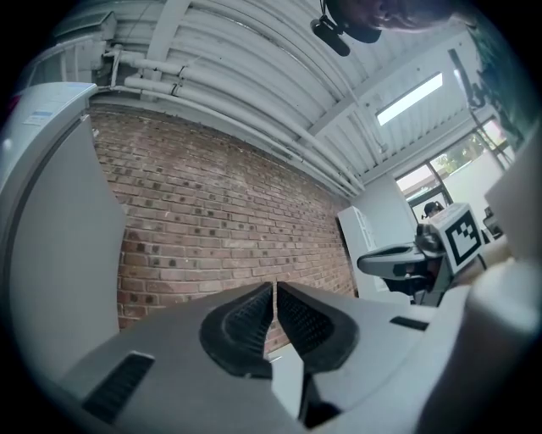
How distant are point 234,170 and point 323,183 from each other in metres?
1.671

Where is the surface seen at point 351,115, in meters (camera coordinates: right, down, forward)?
(1.106, -1.401, 1.292)

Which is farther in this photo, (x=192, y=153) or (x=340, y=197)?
(x=340, y=197)

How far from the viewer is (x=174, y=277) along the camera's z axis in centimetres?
48.4

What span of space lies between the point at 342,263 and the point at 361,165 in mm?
2102

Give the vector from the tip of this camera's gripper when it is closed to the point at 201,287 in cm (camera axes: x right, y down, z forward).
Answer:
(-35.1, 29.5, 43.0)

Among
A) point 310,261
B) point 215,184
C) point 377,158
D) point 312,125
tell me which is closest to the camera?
point 215,184

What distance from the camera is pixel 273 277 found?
0.803 m

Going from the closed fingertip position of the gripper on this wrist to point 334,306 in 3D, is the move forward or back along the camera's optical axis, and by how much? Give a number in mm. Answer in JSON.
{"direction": "back", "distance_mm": 50}

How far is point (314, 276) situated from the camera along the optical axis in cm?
104.3

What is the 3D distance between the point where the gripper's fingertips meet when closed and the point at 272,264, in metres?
0.784

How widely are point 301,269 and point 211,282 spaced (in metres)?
0.688

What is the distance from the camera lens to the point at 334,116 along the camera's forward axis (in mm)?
1195

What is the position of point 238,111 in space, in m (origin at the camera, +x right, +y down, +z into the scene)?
(-0.284, -0.922, 0.897)

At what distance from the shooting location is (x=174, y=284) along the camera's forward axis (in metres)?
0.470

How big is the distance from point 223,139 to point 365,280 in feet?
7.346

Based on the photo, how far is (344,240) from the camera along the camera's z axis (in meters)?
1.715

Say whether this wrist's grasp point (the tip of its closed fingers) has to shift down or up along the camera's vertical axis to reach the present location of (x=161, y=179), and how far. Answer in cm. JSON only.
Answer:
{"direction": "up", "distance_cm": 28.2}

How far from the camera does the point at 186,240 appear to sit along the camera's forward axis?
0.587 meters

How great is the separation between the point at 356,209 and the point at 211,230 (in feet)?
6.038

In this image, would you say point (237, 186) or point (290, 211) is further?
point (290, 211)

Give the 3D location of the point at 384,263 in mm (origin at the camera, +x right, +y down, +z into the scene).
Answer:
(162, 65, 140)

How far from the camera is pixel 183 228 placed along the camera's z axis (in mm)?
598

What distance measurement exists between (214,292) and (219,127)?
1393mm

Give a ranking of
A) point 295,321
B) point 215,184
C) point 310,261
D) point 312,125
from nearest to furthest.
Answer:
point 295,321 → point 215,184 → point 310,261 → point 312,125

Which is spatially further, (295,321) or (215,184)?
(215,184)

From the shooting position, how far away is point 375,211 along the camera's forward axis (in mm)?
2199
